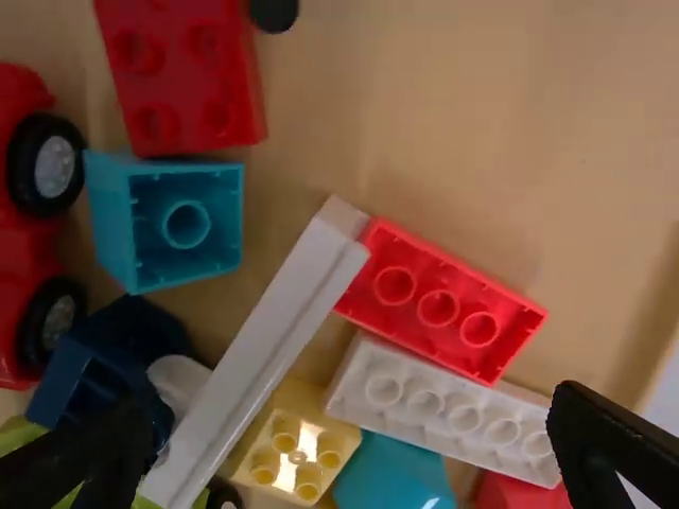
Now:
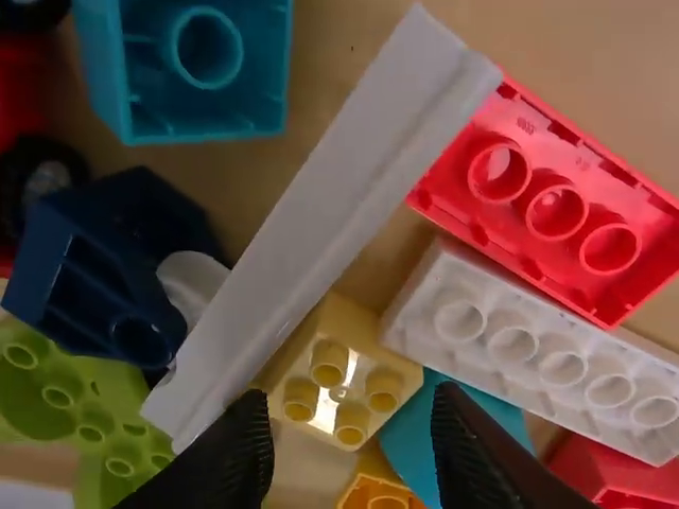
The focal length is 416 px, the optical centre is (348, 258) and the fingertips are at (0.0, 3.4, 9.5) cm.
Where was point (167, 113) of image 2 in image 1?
[159, 268]
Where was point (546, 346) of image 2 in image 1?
[451, 402]
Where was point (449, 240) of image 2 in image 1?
[366, 332]
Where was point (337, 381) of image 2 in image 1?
[292, 447]
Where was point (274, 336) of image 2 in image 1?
[243, 419]
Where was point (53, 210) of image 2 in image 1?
[78, 344]
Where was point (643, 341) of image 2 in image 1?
[520, 391]
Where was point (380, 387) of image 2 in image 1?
[327, 448]
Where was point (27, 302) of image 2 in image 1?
[47, 411]
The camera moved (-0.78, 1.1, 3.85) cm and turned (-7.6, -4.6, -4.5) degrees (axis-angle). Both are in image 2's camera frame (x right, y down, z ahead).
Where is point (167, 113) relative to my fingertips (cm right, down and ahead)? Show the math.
Match in image 1: (159, 268)
Lens distortion: small
Without the rotation = (159, 268) rotated by (7.6, 4.6, 4.5) degrees = (199, 200)
Parallax in y = 200 - 113 = 87 px
Pixels from centre = 200 - 258 = -58 px
Depth = (focal length * move down - pixels from centre * move ahead) / parallax = (416 * 1.1 - (-58) * 3.85) / 87 = (457.6 - (-223.3)) / 87 = 680.9 / 87 = 7.8 cm
Right of the camera = (x - centre x) * depth / focal length = (167 - 348) * 7.8 / 416 = -3.4 cm
Down from the camera = (y - centre y) * depth / focal length = (113 - 258) * 7.8 / 416 = -2.7 cm
From the fingertips = (right, down, depth) - fingertips = (-3.4, -2.7, 7.8) - (0.0, 3.4, 9.5) = (-3.4, -6.1, -1.7) cm
Between the fingers? no
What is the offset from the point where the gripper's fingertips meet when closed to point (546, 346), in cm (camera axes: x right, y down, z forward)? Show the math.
Match in image 1: (451, 402)
Lens distortion: small
Without the rotation = (451, 402) rotated by (7.6, 4.6, 4.5) degrees = (473, 354)
Parallax in x = 473 - 546 = -73 px
Pixels from centre = 473 - 348 = 125 px
Depth = (focal length * move right - pixels from centre * move ahead) / parallax = (416 * (-0.78) - 125 * 3.85) / (-73) = (-324.48 - 481.25) / (-73) = -805.73 / (-73) = 11.0 cm
Right of the camera = (x - centre x) * depth / focal length = (546 - 348) * 11.0 / 416 = 5.2 cm
Down from the camera = (y - centre y) * depth / focal length = (346 - 258) * 11.0 / 416 = 2.3 cm
From the fingertips = (right, down, depth) - fingertips = (5.2, 2.3, 11.0) - (0.0, 3.4, 9.5) = (5.2, -1.1, 1.5) cm
Between the fingers? no
